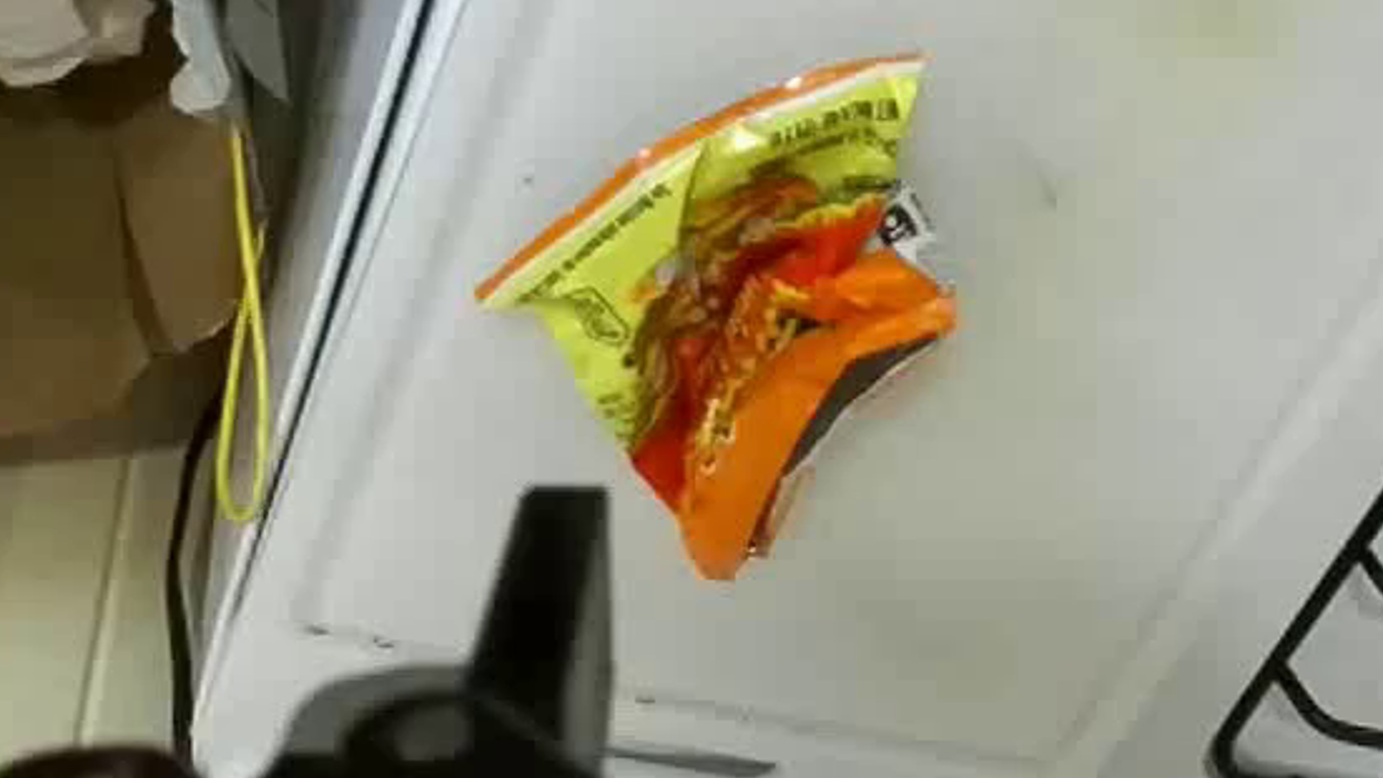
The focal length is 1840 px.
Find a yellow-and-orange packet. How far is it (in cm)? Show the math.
Position in the image: (729, 292)
Edge pixels: (667, 138), (865, 385)
Size in pixels = √((865 - 667)² + (385 - 138)²) = 317 px
True size ≈ 7.4 cm
Distance = focal length × true size / size in pixels = 1840 × 7.4 / 317 = 43.0 cm
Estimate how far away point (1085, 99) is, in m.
0.47
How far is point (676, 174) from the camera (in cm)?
43.0
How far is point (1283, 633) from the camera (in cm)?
65.9
